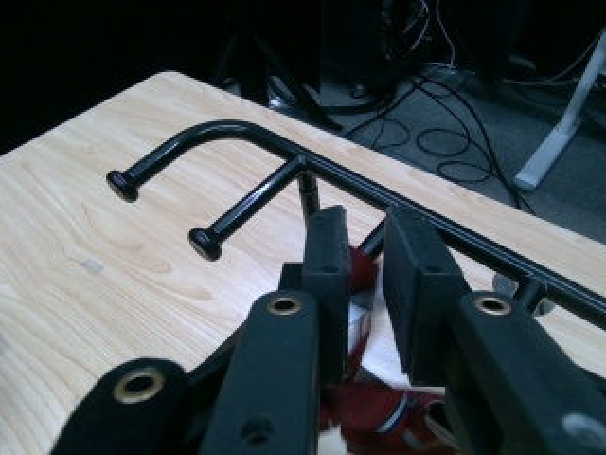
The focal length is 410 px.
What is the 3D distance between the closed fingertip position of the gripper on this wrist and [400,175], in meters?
0.328

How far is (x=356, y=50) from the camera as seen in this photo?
58.12 inches

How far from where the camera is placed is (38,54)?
0.969 meters

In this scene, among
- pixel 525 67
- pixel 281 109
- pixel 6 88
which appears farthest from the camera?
pixel 525 67

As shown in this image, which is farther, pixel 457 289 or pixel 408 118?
pixel 408 118

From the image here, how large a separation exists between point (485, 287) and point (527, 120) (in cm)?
142.4

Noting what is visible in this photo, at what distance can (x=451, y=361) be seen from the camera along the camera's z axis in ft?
0.242

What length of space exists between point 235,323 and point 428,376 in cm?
26.0

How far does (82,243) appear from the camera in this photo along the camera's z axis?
1.298 ft

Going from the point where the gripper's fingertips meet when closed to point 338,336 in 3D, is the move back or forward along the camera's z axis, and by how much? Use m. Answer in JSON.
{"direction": "back", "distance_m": 0.033}

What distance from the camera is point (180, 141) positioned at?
167 mm

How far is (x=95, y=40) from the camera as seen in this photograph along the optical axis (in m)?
1.066

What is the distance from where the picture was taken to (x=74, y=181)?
1.502 ft

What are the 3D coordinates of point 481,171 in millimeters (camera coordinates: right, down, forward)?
(593, -185, 1324)

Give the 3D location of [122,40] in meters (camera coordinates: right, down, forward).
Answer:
(-0.480, -0.499, 1.127)

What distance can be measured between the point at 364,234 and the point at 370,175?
0.266 ft

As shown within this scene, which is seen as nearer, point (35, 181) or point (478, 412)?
point (478, 412)

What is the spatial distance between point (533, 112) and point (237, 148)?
1451mm

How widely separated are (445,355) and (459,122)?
1591 mm

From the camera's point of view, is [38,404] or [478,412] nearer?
[478,412]

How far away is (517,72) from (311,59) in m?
0.891

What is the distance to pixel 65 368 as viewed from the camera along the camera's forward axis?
0.313 metres

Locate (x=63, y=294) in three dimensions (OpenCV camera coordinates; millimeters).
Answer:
(-200, 56, 358)

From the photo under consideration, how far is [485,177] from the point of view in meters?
1.305

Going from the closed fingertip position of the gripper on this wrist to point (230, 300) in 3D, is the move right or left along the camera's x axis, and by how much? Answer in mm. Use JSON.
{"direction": "left", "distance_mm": 75}

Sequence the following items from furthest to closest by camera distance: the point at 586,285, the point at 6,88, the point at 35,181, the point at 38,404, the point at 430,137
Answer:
the point at 430,137 > the point at 6,88 > the point at 35,181 > the point at 586,285 > the point at 38,404

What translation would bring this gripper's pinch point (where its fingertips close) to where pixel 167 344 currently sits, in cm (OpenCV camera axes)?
(-11.8, 8.2, 20.7)
